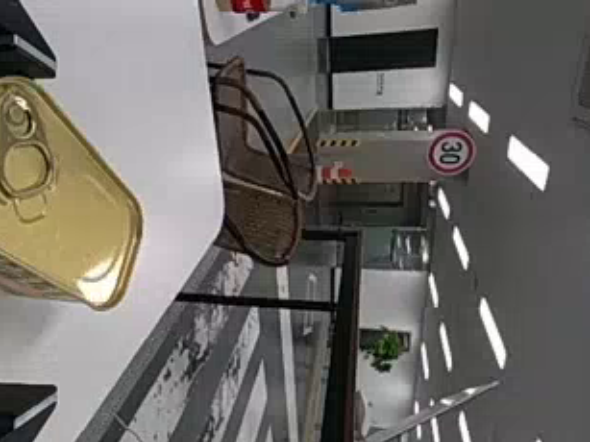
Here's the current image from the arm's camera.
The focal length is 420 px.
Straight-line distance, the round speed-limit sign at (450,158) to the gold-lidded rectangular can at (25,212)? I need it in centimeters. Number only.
455.8

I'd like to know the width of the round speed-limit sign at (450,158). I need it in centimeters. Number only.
42.0

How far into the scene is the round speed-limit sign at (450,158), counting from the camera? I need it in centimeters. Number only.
416.9

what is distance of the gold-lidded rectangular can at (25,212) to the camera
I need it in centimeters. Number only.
14.2

